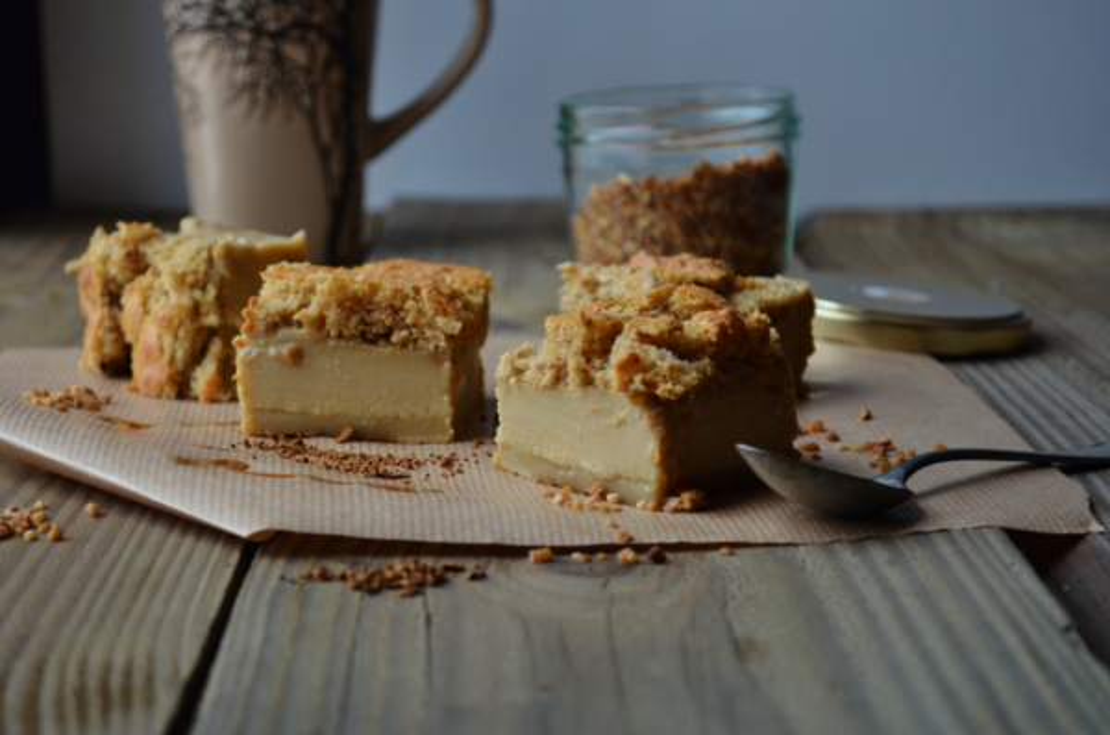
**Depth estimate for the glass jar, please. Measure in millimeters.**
It's about 600 millimeters away.

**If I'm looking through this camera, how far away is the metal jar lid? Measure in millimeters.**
Looks like 549 millimeters.

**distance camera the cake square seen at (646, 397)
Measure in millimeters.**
417 millimeters or so.

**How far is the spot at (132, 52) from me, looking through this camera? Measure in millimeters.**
Approximately 820 millimeters.

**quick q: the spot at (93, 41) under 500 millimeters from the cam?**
no

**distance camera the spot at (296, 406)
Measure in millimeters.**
473 millimeters.

